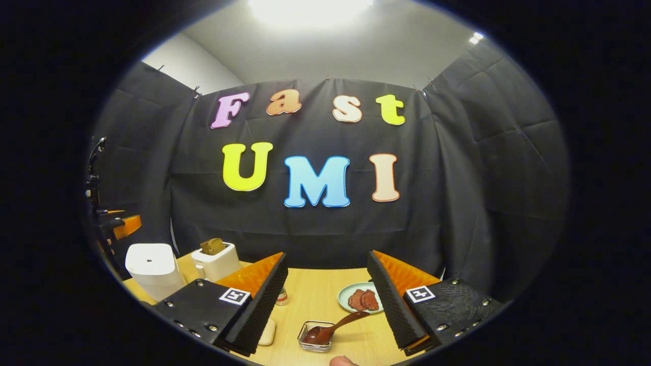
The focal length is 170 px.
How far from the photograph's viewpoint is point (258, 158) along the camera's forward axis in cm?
88.4

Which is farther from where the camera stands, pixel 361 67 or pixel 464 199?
pixel 361 67

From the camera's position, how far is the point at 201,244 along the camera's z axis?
48.1cm

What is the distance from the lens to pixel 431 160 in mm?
842

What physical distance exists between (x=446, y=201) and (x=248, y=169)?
1133 mm

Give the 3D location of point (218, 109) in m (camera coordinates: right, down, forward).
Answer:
(-0.795, -0.640, 0.877)

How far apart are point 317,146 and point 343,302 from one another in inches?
34.06

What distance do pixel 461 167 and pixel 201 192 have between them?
156.3 centimetres

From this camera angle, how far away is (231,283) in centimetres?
7.8

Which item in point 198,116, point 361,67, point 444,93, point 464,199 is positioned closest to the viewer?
point 464,199

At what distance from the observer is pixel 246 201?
875 mm

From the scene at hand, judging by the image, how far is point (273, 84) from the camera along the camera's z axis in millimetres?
909

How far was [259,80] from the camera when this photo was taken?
82.11 inches

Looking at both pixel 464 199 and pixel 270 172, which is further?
pixel 270 172

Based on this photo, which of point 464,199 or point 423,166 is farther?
point 423,166

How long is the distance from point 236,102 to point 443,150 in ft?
4.640

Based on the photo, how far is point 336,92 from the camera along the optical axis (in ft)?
3.106

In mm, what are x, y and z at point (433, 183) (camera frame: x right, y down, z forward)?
(626, -18, 821)

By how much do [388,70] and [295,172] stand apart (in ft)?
7.062

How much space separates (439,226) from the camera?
28.98 inches

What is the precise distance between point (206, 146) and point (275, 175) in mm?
575

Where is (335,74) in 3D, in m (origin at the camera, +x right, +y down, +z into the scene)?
(0.131, -1.911, 1.931)

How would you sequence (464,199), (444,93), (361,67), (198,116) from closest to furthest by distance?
1. (464,199)
2. (444,93)
3. (198,116)
4. (361,67)
